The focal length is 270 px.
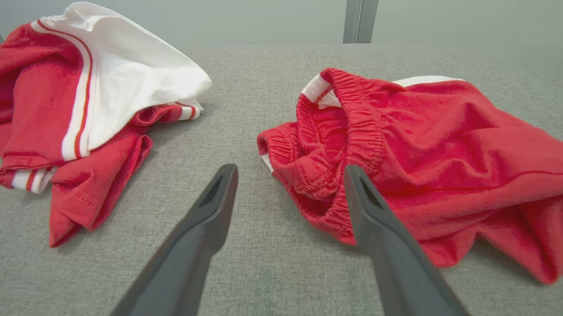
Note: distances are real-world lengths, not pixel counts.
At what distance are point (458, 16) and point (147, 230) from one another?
777mm

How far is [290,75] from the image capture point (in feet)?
0.980

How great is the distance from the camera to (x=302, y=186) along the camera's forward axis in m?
0.135

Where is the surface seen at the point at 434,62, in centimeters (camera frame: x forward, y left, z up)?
(31.4, -18.2, 11.5)

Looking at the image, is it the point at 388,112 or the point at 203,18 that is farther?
the point at 203,18

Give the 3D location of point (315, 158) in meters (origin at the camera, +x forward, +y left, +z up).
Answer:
(0.136, -0.017, 0.000)

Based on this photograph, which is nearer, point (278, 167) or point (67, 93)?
point (278, 167)

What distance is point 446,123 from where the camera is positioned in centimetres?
15.0

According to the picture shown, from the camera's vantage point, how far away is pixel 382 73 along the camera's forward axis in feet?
0.957

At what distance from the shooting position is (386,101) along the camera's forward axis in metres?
0.176

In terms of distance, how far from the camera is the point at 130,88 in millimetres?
212

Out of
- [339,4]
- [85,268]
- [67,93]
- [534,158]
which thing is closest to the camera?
[534,158]

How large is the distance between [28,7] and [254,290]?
3.087ft

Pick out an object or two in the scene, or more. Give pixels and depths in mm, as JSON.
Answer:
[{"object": "gathered elastic waistband", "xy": [364, 135], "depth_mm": 141}]

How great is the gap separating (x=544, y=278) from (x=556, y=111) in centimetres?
18.7

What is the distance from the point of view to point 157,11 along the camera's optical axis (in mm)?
651

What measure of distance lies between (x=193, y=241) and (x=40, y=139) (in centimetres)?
19.9

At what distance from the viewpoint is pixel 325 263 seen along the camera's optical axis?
0.149 metres
